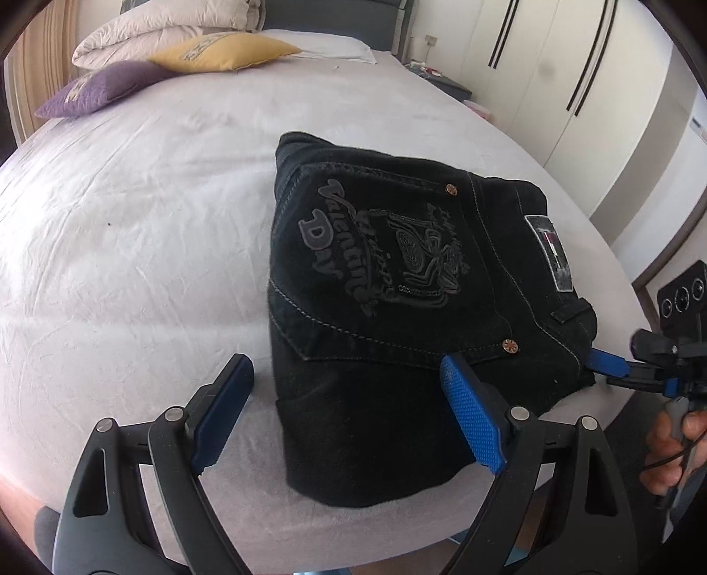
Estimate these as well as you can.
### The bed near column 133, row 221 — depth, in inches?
7.9in.

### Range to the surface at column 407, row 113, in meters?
0.499m.

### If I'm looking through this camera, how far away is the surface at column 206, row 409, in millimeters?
77mm.

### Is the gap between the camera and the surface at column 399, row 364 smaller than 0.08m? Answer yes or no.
No.

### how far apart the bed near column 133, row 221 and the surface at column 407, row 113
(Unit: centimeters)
55.3cm.

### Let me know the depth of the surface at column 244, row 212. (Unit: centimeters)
22.5cm.

